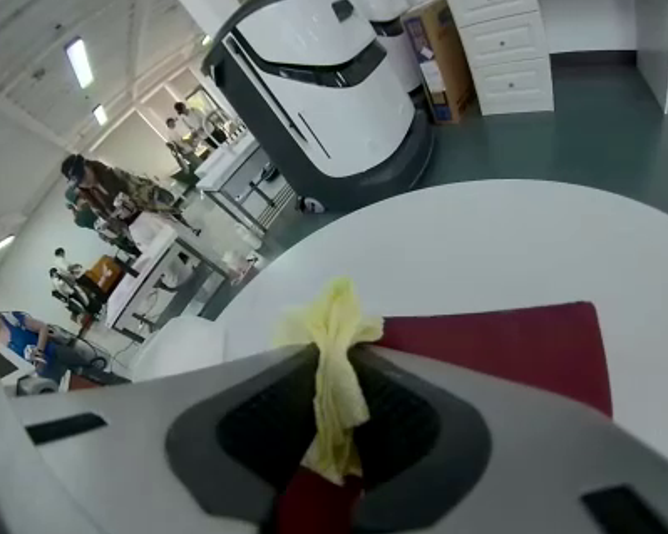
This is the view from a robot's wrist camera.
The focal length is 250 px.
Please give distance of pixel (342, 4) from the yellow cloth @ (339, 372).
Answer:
114.2 cm
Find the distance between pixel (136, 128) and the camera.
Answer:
385.2 cm
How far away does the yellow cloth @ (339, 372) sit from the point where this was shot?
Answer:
10.1 cm
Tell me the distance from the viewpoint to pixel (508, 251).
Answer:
15.2 cm
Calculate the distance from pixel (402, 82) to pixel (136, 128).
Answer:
544.3 cm
